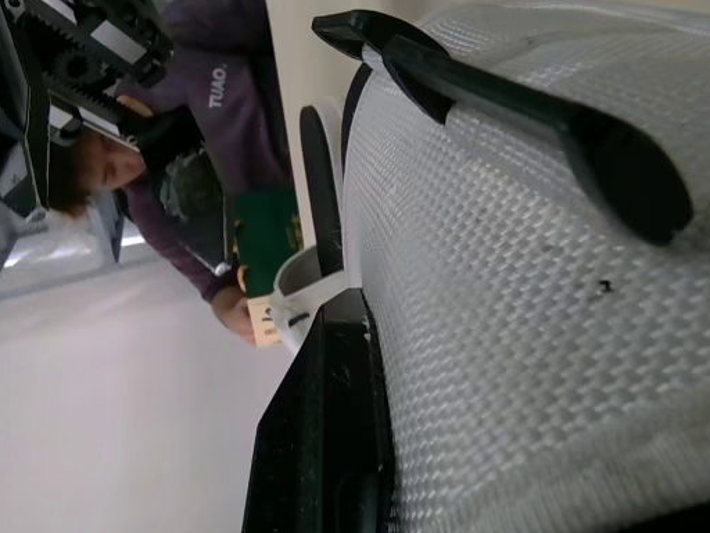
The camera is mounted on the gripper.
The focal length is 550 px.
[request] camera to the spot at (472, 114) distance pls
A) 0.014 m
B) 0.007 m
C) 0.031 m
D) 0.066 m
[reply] D)
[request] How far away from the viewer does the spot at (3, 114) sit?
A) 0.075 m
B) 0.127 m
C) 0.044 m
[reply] B)
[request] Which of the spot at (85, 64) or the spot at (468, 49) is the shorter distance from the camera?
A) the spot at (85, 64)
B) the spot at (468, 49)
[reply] B)
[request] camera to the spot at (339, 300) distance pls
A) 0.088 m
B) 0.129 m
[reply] A)
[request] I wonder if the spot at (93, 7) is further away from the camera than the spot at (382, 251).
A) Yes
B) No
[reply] A)
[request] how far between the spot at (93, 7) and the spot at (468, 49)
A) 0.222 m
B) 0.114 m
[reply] B)
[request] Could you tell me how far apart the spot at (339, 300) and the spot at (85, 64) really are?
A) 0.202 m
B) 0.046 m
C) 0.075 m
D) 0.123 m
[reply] D)
